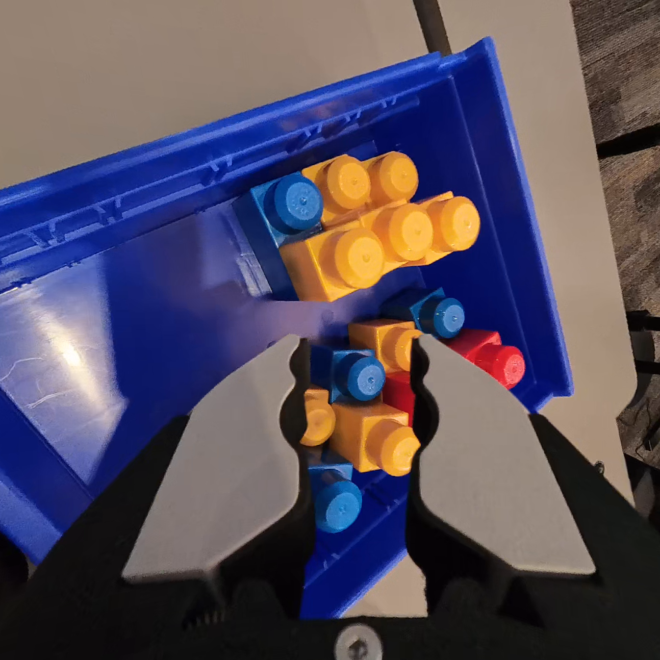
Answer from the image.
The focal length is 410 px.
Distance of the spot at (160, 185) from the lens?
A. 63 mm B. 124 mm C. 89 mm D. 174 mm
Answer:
D.
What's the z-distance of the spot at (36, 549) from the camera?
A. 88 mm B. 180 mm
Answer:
B.
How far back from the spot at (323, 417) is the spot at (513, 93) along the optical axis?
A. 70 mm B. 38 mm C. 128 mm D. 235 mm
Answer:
C.
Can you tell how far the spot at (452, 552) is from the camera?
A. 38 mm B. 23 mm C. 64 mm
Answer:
C.
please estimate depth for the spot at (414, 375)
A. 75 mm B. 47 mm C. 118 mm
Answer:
C.
